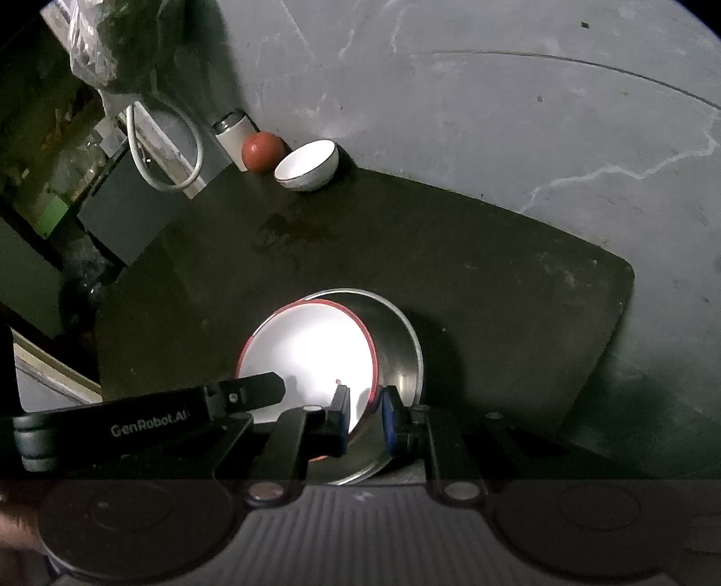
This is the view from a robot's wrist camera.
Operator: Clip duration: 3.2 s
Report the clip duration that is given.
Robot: The clip duration is 3.2 s.
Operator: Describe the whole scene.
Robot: A dark table stands against a cracked grey wall, with a gripper reaching in from the bottom of the view. The gripper's jaws are at a white, red-rimmed bowl that overlaps a metal bowl. Farther back on the table are a small white bowl, a reddish round object and a pale cylindrical container with a dark top.
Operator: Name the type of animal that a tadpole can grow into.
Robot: A tadpole can grow into a frog.
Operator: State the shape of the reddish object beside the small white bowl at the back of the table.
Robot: It is round, like a ball.
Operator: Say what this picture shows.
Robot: A gripper is holding a white bowl with a red rim over a metal bowl on a dark tabletop.
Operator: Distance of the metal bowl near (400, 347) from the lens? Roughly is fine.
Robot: 0.17 meters
